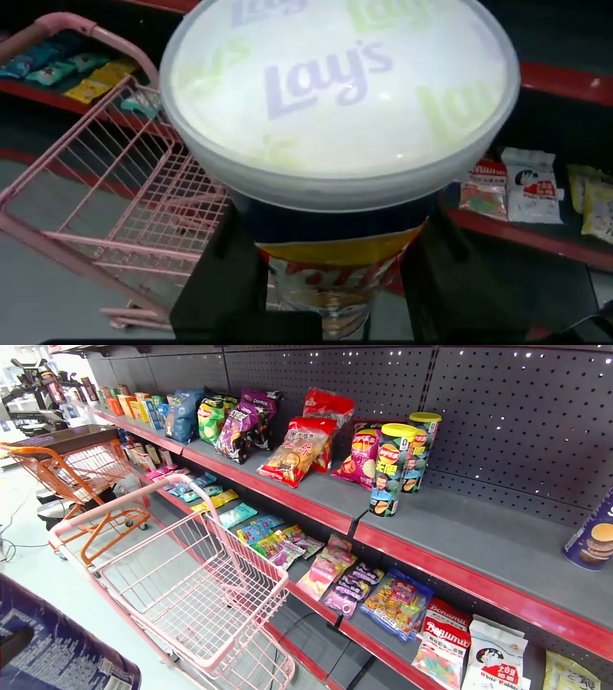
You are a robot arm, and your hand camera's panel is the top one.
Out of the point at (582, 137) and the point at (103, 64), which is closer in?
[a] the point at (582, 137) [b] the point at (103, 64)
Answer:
a
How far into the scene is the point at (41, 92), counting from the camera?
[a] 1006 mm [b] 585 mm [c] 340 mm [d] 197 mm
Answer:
a
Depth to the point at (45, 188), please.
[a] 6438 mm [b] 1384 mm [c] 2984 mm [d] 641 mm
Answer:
b
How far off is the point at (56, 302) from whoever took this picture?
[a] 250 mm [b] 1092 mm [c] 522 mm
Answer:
b
